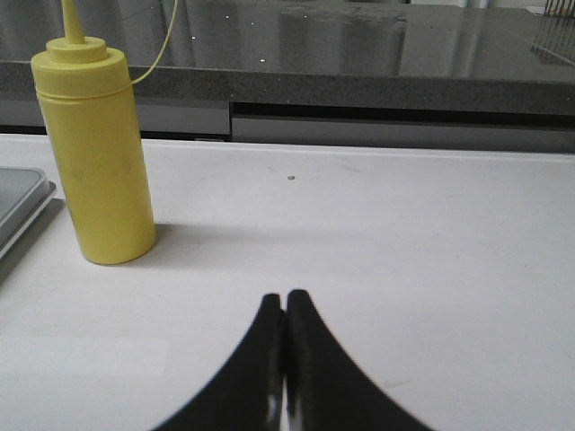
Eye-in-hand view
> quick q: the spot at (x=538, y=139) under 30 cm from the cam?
No
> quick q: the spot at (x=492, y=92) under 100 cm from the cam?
Yes
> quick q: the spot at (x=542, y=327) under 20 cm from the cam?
No
